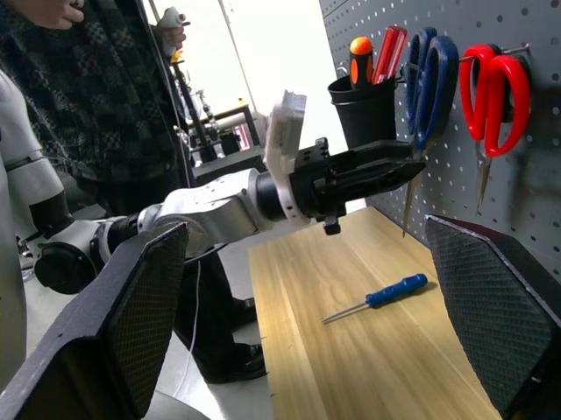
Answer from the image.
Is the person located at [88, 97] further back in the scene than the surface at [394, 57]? yes
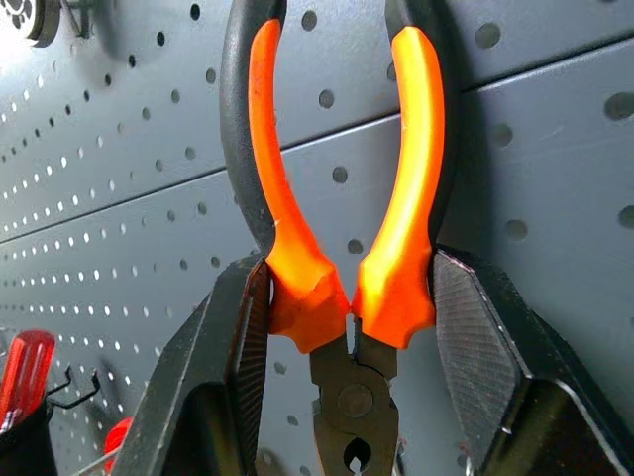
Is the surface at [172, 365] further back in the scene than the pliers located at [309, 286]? no
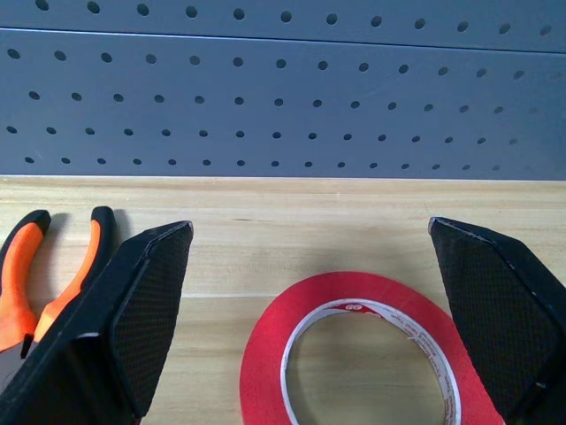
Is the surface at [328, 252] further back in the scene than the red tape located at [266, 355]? yes
